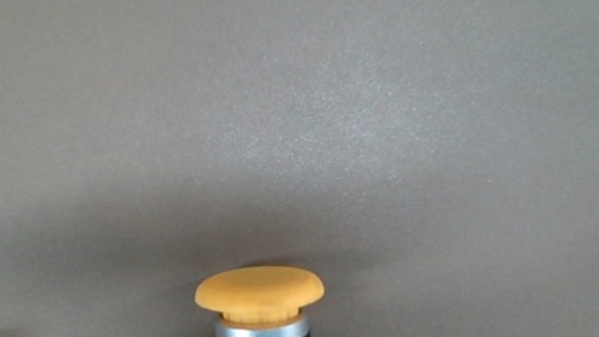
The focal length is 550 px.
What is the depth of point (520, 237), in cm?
18.8
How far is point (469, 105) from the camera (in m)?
0.183
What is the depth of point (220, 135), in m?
0.182
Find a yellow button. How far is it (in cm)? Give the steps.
Location: (252, 296)
Opposite edges: (196, 296), (320, 296)
Span in pixels = 320 - 196 = 124 px
True span ~ 3.8 cm
Depth = focal length * true span / span in pixels = 550 * 3.8 / 124 = 16.9 cm
